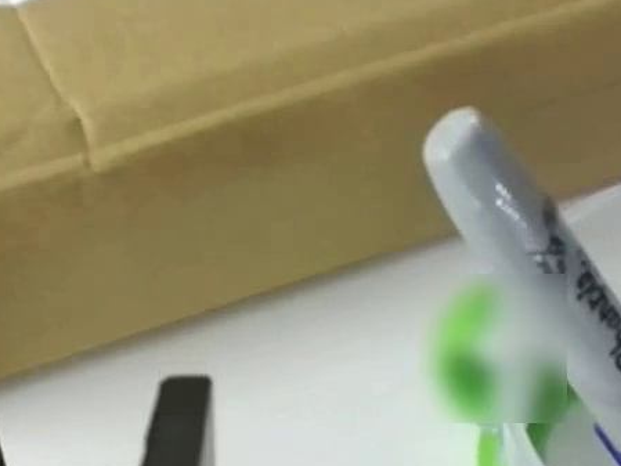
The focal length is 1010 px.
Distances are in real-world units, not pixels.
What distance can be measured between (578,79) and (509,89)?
2.0cm

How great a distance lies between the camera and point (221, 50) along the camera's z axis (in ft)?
0.715

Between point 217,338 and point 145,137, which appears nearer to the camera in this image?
point 145,137

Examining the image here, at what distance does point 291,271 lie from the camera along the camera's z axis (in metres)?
0.267

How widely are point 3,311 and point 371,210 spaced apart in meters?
0.092

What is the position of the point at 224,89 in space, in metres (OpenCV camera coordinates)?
(-0.018, -0.030, 0.213)

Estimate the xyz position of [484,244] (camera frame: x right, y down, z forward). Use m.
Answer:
(0.032, 0.002, 0.186)

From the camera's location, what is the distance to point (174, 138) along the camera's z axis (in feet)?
0.680

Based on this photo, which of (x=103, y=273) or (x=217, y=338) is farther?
(x=217, y=338)

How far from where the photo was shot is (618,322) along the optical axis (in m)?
0.203

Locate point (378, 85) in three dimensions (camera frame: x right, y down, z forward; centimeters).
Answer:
(1.4, -3.1, 21.8)

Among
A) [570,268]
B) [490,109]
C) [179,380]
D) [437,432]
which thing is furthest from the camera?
[437,432]

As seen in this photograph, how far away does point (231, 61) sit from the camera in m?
0.217

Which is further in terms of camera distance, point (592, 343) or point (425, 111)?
point (425, 111)

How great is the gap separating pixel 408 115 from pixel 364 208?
0.110 ft

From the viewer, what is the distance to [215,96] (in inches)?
8.35

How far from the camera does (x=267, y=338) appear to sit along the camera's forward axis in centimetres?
27.8

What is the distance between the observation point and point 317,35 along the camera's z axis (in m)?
0.221

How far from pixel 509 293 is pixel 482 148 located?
0.100 feet

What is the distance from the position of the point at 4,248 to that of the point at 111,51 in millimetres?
47

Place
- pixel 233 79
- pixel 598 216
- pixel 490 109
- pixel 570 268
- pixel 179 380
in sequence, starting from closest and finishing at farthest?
1. pixel 179 380
2. pixel 570 268
3. pixel 233 79
4. pixel 490 109
5. pixel 598 216

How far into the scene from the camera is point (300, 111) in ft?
0.704

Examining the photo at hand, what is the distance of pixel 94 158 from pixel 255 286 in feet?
0.242
